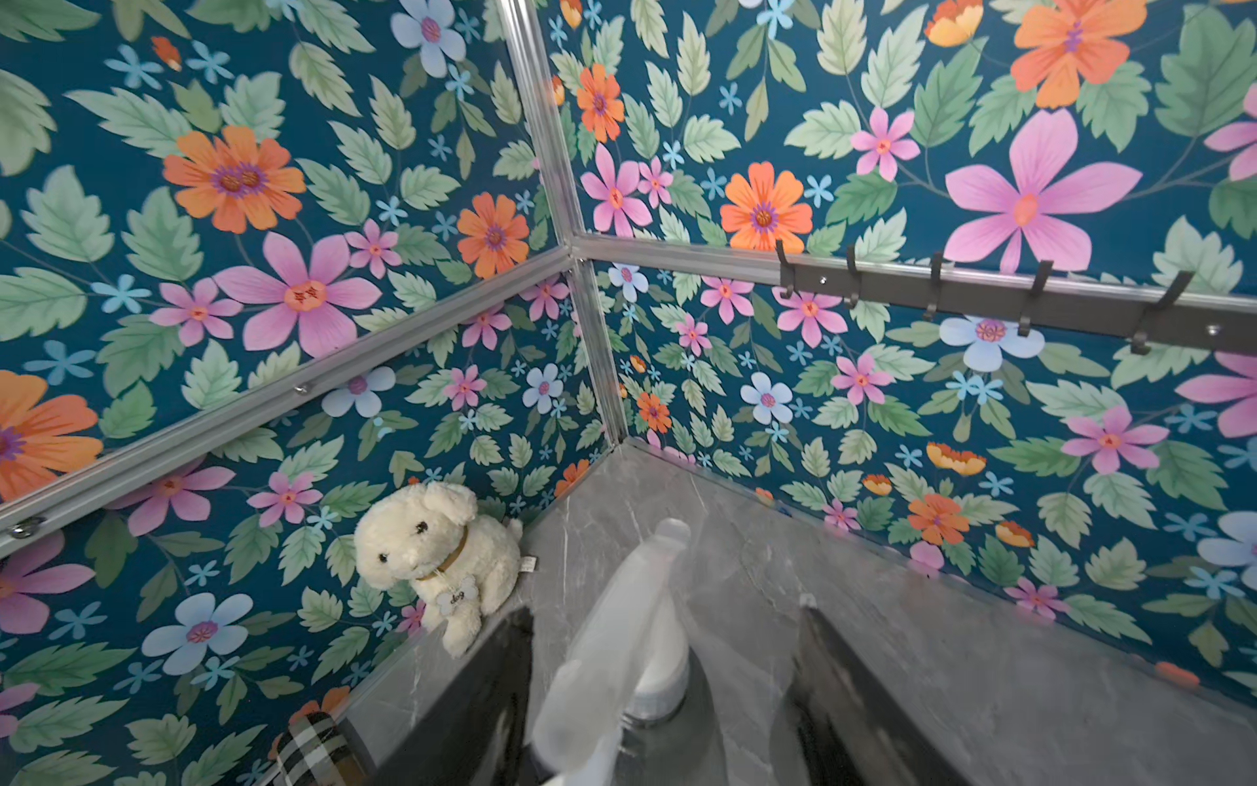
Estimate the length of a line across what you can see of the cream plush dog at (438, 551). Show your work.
Real span ~ 22.6 cm
Endpoints: (375, 502), (502, 601)
Span in the image = sqrt((502 - 375)**2 + (601 - 502)**2) = 161 px
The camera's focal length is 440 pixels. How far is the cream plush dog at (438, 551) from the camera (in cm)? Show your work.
Distance from the camera = focal length * real span / span in the image = 440 * 22.6 / 161 = 61.8 cm
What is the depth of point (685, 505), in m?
0.78
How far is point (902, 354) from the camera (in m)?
0.52
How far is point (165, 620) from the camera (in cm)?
47.0
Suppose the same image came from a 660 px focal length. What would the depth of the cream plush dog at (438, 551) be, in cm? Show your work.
Distance from the camera = focal length * real span / span in the image = 660 * 22.6 / 161 = 92.6 cm
